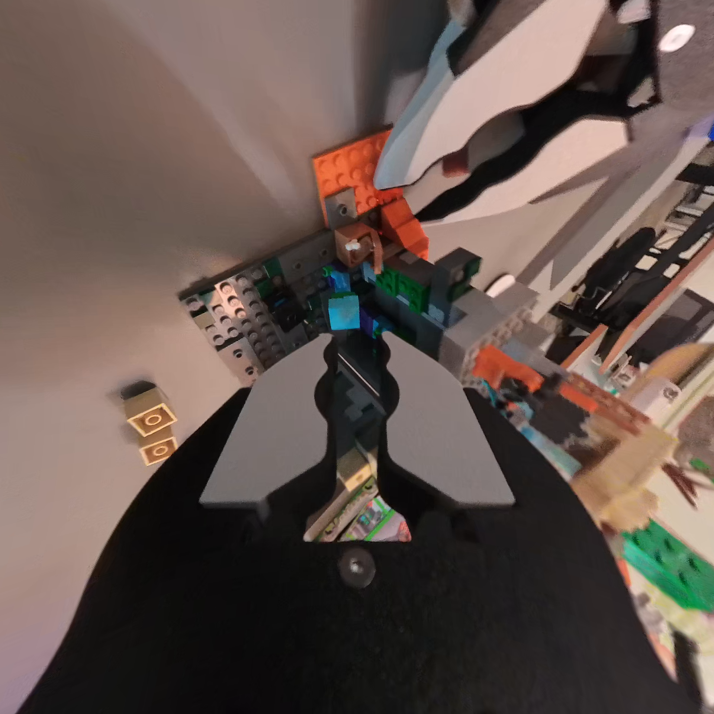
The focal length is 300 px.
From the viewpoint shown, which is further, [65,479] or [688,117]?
[65,479]

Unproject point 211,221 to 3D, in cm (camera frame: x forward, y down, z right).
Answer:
(12.5, -5.7, -6.1)

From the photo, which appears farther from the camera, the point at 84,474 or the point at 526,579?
the point at 84,474

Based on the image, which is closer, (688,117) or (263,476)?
(263,476)

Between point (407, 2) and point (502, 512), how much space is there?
184 mm

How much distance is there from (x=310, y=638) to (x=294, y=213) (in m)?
0.152

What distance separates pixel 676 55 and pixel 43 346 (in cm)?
24.2

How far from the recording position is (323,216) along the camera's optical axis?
155 millimetres

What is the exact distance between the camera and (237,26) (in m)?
0.096

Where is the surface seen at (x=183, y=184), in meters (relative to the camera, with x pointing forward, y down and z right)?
(0.112, -0.065, -0.065)

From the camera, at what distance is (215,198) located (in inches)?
4.77

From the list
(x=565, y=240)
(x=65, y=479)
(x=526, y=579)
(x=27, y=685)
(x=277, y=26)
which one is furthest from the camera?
(x=565, y=240)

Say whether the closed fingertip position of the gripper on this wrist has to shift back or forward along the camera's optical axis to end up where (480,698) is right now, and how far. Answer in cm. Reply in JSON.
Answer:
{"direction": "back", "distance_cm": 10.7}

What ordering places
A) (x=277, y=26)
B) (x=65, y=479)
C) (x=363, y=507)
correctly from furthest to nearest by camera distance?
(x=363, y=507), (x=65, y=479), (x=277, y=26)

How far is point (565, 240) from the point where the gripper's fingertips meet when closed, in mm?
362

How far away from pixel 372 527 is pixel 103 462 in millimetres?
373

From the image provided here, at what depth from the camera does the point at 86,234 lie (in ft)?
0.343

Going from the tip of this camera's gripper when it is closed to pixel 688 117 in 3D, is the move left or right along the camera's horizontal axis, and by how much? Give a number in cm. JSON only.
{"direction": "right", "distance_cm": 12.6}

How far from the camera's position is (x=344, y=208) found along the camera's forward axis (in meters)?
0.152

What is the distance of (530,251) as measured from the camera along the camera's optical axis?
0.325 m

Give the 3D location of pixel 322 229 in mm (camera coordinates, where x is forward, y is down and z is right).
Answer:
(158, -67, -18)

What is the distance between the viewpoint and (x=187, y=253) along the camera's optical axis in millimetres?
127

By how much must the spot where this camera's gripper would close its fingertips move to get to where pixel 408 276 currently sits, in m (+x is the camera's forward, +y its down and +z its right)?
(0.004, -0.031, 0.025)

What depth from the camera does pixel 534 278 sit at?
1.236 feet

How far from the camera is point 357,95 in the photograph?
0.426 feet

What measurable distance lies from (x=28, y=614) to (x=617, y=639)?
1.049 ft

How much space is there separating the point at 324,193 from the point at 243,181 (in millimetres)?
38
